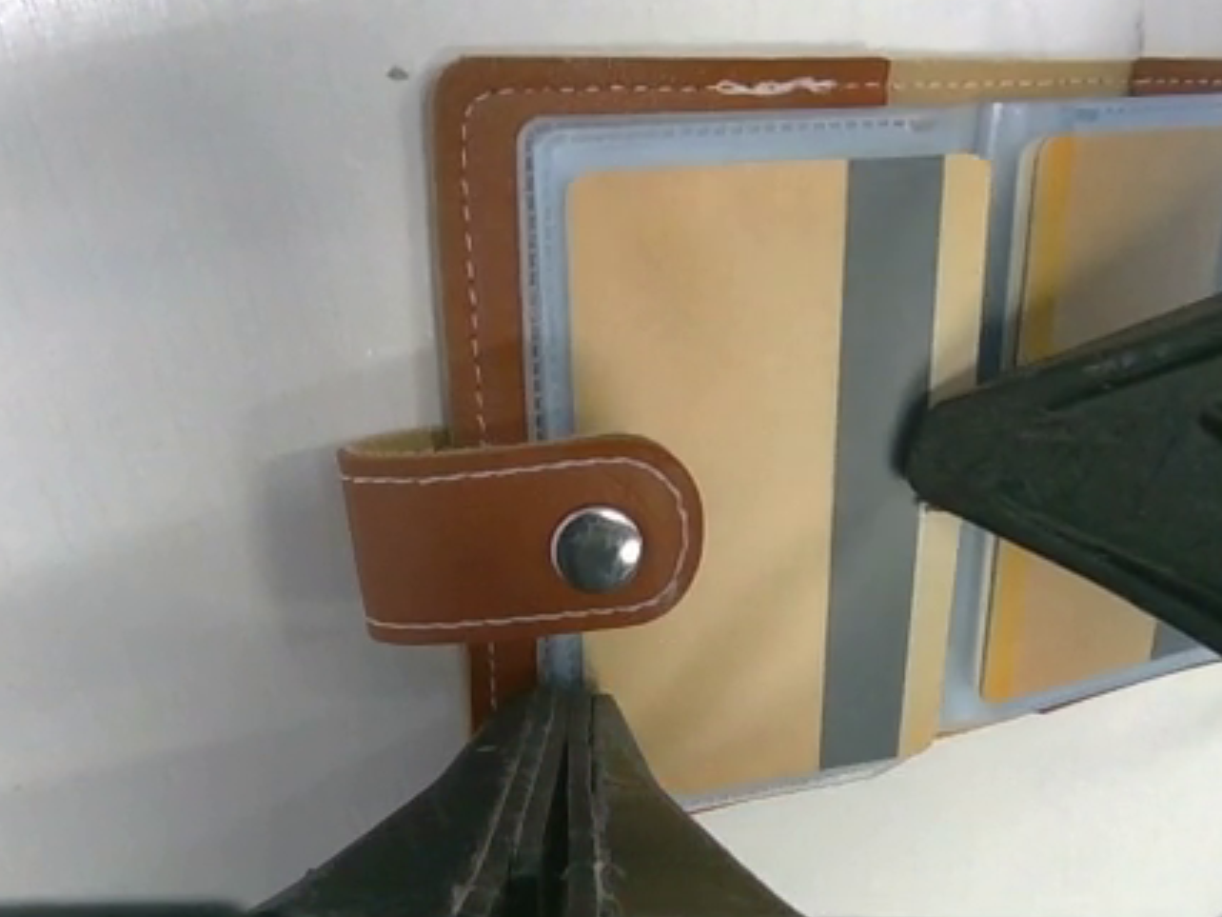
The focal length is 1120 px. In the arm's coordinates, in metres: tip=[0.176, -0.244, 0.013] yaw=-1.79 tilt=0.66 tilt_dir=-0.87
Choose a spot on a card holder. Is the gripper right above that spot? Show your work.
Card holder: at (735, 329)
Where the gripper would land: (554, 702)
Gap right in the image ~ 0.025 m
Gap up in the image ~ 0.049 m
Image right, in the arm's axes = (cos(yaw), sin(yaw)) = (cos(-1.79), sin(-1.79)) = (-0.217, -0.976)
Image up, in the arm's axes = (-sin(yaw), cos(yaw)) = (0.976, -0.217)
Move = gap right * image right + gap up * image up = 0.025 * (-0.217, -0.976) + 0.049 * (0.976, -0.217) = (0.042, -0.035) m
Goal = tip + move = (0.176, -0.244) + (0.042, -0.035) = (0.218, -0.279) m
Length of the move = sqrt(0.042**2 + (-0.035)**2) = 0.055 m
Lined up (within 0.02 m)? 0.055 >= 0.02, so no
